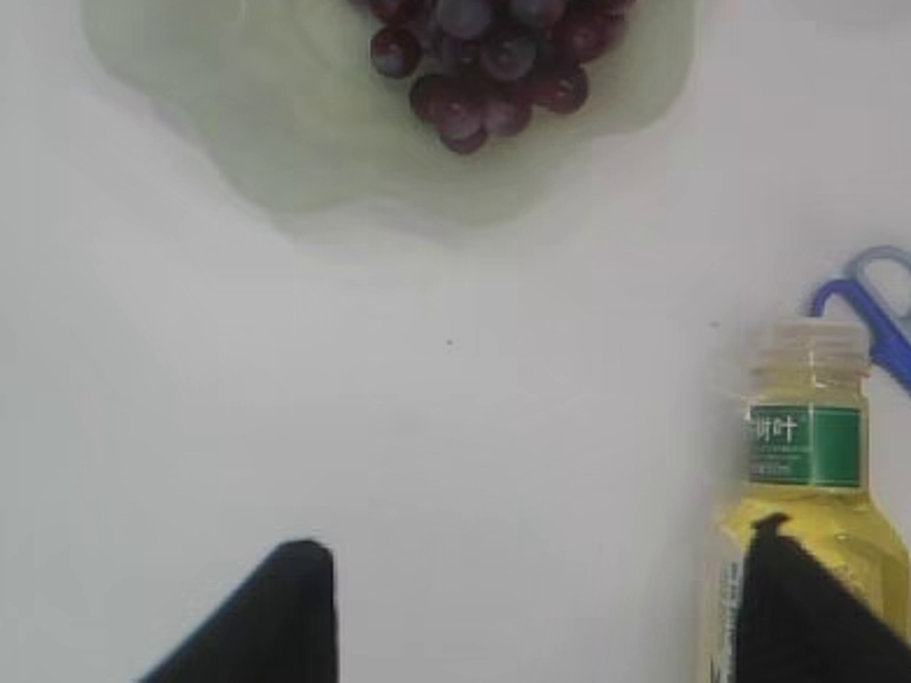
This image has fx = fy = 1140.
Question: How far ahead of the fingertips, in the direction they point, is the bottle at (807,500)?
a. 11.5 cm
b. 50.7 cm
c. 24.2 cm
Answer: c

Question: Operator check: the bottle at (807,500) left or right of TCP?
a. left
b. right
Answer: b

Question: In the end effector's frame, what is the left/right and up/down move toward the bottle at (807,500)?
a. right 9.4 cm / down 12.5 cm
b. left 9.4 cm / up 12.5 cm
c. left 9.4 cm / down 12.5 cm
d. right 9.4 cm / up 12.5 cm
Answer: a

